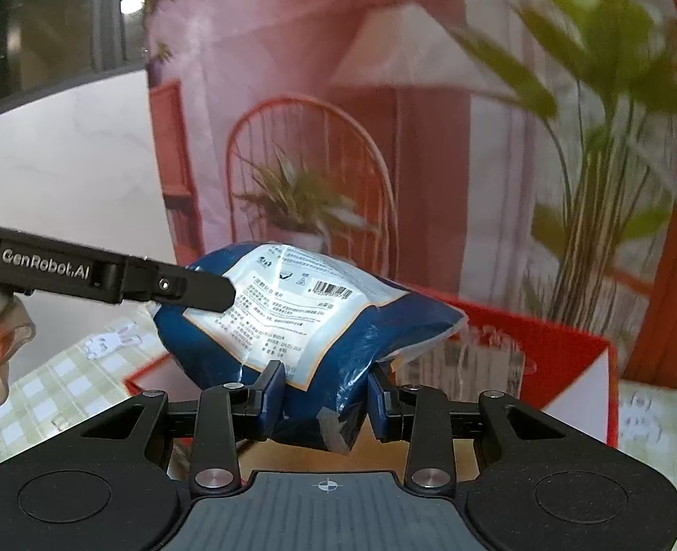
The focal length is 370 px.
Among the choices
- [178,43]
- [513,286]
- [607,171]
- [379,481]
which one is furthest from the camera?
[178,43]

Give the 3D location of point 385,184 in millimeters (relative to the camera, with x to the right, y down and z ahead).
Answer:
(72, -137, 546)

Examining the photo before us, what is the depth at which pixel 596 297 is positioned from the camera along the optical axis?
1.314ft

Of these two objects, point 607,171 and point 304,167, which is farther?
point 304,167

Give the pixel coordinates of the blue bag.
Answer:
[292, 314]

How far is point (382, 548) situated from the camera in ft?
0.131

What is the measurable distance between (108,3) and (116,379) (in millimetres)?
1330

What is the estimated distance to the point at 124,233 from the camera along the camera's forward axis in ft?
3.521

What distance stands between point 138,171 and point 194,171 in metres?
0.354

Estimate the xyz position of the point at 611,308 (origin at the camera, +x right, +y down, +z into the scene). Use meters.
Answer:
(0.360, 0.040, 0.387)

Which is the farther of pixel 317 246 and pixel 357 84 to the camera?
pixel 317 246

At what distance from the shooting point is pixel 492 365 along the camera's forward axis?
0.983 feet

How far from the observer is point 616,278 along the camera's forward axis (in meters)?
0.374

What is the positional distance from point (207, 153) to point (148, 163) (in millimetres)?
408

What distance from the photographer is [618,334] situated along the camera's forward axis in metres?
0.386

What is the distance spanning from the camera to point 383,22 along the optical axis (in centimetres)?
43.2

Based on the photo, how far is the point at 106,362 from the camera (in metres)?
0.435

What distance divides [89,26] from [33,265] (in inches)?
55.84

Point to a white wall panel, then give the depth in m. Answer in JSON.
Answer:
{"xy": [70, 176], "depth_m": 0.909}
